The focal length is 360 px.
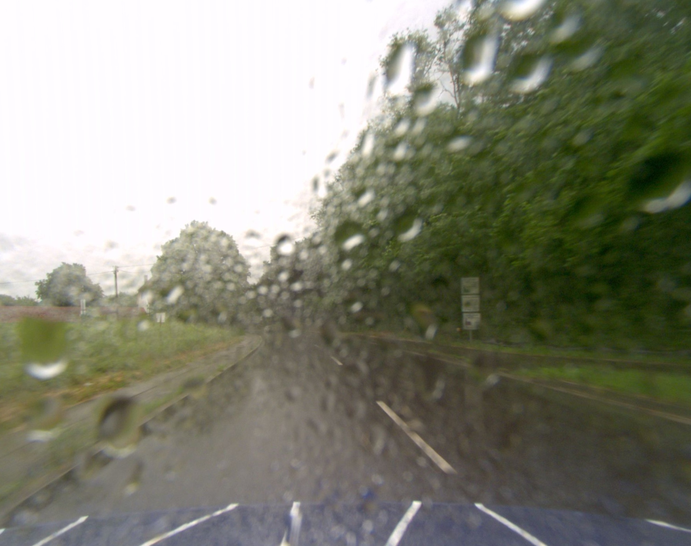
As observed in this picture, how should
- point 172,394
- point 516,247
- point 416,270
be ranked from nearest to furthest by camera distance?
point 172,394 → point 516,247 → point 416,270

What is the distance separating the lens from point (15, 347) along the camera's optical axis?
7391 millimetres

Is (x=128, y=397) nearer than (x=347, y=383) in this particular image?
Yes

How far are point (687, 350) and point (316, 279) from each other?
170ft

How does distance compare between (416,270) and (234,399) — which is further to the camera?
(416,270)

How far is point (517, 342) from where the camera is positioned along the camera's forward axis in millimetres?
14906

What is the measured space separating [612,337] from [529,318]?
7193 mm

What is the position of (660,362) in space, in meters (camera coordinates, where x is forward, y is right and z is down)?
(10.14, 7.96, 2.39)

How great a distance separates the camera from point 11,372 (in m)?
6.02

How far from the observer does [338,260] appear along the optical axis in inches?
1117

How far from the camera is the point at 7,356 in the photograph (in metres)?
6.59

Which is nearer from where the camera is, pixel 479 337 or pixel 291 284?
pixel 479 337

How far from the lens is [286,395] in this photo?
765 cm

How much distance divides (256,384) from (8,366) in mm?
5346

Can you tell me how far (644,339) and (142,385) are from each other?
14.0 meters

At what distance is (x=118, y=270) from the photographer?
4396 cm

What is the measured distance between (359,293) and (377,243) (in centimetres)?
821

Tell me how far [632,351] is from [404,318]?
1439cm

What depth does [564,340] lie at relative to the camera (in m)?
13.7

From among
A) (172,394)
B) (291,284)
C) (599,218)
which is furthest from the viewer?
(291,284)

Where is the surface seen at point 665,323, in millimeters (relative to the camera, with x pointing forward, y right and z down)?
(11535, 9053, 1557)

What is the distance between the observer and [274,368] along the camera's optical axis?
11988mm

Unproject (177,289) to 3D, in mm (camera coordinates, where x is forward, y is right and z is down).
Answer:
(45282, -22901, 2053)
